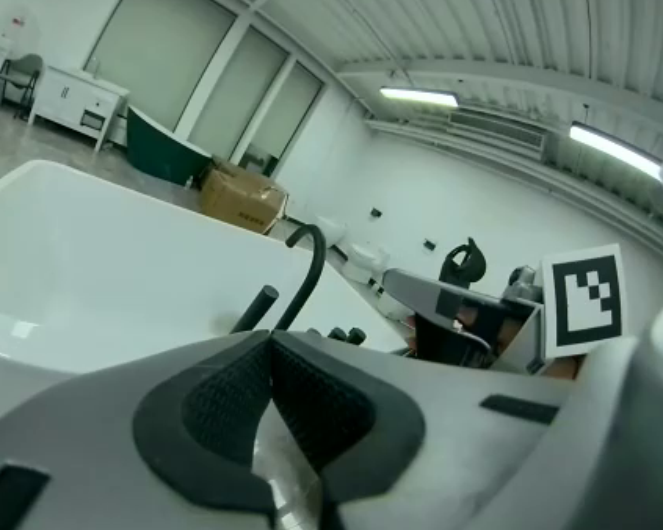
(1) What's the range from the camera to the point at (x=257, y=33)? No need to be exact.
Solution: approximately 2.33 m
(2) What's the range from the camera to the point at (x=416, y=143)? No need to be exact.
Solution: approximately 3.83 m
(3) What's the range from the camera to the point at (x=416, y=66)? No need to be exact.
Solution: approximately 2.27 m
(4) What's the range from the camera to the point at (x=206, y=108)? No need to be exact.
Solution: approximately 2.60 m
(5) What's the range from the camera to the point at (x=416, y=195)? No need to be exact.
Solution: approximately 3.80 m
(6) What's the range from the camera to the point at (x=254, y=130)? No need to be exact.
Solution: approximately 3.19 m
